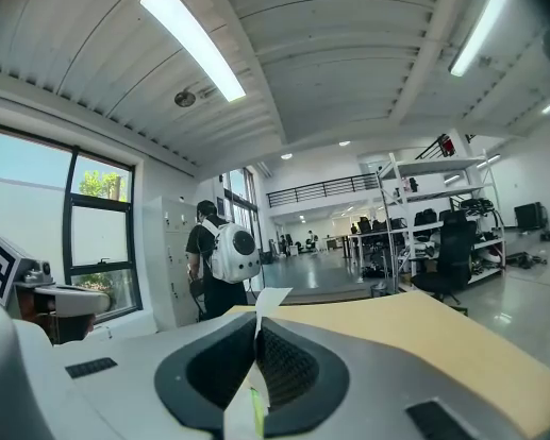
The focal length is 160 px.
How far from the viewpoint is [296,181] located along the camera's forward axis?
15.678ft

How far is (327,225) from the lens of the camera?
16.185 ft

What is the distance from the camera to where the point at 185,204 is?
205.5cm

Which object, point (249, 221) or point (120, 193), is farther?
point (249, 221)

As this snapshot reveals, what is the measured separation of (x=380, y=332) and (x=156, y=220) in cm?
217.5

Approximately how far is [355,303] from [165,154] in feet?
9.752

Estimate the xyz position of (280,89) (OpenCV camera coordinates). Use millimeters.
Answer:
(85, -1539, 1658)

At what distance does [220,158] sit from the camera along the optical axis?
2772 millimetres

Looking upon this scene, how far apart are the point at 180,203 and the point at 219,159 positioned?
123.2 cm

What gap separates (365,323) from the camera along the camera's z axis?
47.8 centimetres

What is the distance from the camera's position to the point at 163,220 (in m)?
1.630

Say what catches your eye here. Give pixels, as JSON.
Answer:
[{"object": "tissue", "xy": [266, 304]}]

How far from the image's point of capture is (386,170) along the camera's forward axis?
197.8 centimetres

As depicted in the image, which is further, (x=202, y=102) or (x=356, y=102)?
(x=356, y=102)

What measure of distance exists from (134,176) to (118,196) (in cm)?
36.5

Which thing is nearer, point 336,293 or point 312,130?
point 336,293

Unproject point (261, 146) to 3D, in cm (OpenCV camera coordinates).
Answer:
(-21.4, -122.2, 256.2)

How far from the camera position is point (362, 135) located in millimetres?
2337
